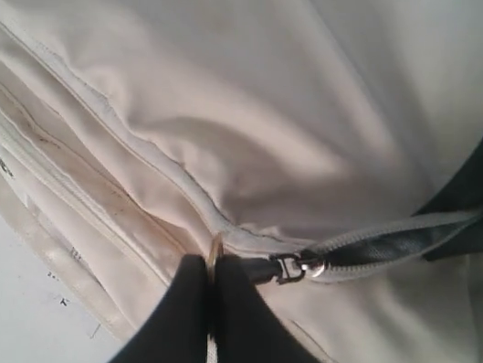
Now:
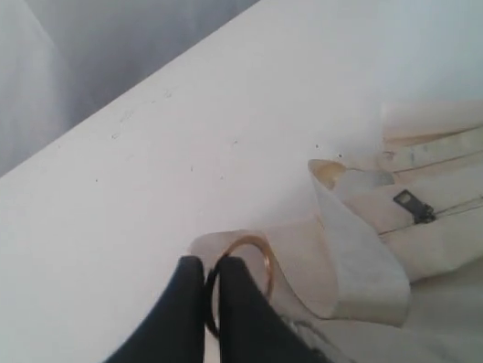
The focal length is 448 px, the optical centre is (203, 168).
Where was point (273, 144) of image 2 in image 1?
out of view
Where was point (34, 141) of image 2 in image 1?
out of view
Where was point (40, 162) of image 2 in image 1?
out of view
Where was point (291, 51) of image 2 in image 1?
out of view
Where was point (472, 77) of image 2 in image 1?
out of view
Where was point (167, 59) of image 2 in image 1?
out of view
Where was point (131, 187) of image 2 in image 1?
out of view
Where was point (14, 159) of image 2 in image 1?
out of view
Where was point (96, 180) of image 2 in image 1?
out of view
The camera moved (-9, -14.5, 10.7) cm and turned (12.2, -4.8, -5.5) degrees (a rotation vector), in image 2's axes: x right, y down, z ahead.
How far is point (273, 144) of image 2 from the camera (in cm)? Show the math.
Same point in image 1: out of view, so can't triangulate
Depth ~ 42.9 cm
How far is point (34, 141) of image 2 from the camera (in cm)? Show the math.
Same point in image 1: out of view, so can't triangulate
Depth ~ 51.8 cm
